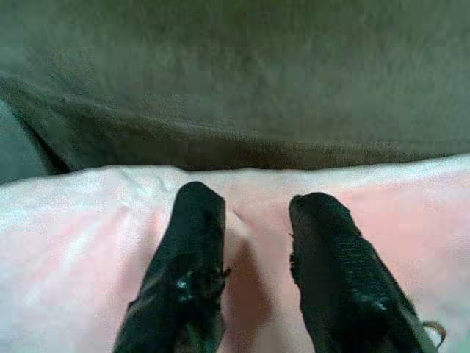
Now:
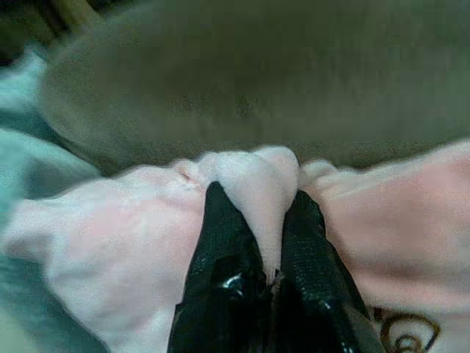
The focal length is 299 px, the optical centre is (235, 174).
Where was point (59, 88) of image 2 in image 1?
out of view
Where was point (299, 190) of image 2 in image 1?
on the gripper
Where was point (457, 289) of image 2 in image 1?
out of view
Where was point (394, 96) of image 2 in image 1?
[445, 90]
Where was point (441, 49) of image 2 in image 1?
out of view
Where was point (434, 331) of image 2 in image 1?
out of view
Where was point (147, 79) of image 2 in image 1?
out of view
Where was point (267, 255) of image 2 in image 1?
moved
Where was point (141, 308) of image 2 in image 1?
out of view
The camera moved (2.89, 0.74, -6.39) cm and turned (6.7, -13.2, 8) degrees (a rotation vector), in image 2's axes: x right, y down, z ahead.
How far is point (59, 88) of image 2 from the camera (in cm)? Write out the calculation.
Match in image 1: out of view, so can't triangulate
Depth ≈ 33.8 cm
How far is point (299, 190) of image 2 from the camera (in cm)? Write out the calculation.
Match in image 1: it moves with the camera, so can't triangulate
Depth ≈ 8.5 cm
